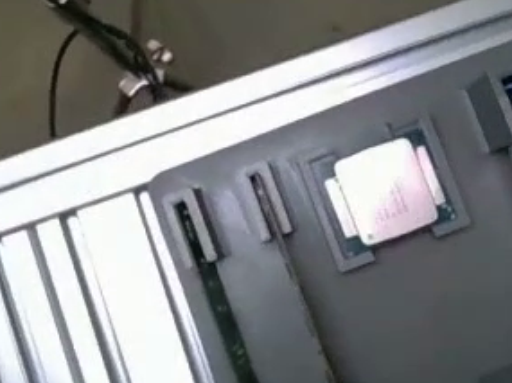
The depth of the processor chip at x=387, y=202 is 12.7 inches.
The true width of the processor chip at x=387, y=202 is 1.9 inches.
